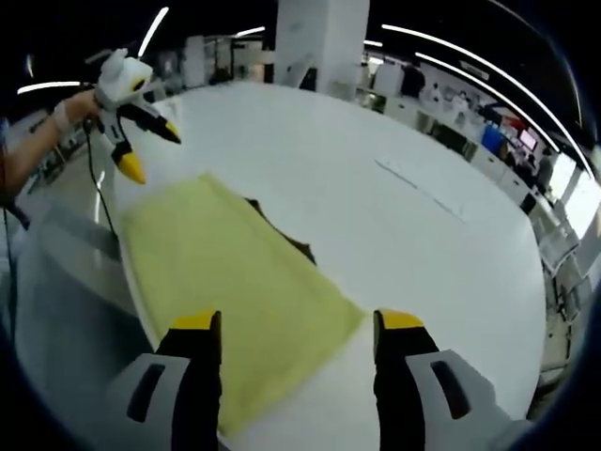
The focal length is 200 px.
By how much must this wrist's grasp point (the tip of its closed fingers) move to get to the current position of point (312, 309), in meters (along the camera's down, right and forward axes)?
(0.038, 0.005, 0.082)

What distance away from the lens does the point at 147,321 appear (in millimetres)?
170

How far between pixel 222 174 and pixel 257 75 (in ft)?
17.607

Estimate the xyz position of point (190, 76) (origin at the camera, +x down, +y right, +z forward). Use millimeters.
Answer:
(-4177, -2992, 3787)

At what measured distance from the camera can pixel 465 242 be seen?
30.2 centimetres

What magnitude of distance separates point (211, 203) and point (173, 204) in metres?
0.077

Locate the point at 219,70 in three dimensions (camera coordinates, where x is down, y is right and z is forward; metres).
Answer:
(-4.475, -2.249, 4.129)

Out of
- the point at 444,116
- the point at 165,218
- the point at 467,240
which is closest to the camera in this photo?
the point at 165,218

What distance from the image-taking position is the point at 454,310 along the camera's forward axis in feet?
0.678

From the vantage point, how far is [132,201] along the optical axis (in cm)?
30.4

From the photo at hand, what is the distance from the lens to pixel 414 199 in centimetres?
37.6

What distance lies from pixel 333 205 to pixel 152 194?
0.356 metres

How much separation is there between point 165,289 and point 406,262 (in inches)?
13.20

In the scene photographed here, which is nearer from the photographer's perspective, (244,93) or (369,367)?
(369,367)

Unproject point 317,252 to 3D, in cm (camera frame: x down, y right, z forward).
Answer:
(3.5, 2.8, 26.5)

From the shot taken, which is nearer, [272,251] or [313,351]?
[313,351]

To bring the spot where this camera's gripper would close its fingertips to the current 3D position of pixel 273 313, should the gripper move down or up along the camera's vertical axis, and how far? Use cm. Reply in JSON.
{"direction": "down", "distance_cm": 4.1}

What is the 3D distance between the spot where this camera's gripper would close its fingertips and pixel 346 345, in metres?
0.100

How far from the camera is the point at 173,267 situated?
22.5 centimetres

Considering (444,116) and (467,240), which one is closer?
(467,240)

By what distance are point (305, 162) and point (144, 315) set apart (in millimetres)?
415

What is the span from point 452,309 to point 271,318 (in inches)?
10.09

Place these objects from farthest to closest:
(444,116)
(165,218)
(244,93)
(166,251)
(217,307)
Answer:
(444,116) > (244,93) > (165,218) > (166,251) > (217,307)

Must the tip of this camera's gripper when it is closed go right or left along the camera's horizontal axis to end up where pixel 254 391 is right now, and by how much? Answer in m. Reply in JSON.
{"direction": "left", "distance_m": 0.053}

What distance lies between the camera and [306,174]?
393mm

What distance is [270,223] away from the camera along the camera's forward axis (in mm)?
293

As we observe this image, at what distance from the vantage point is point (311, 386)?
5.92 inches
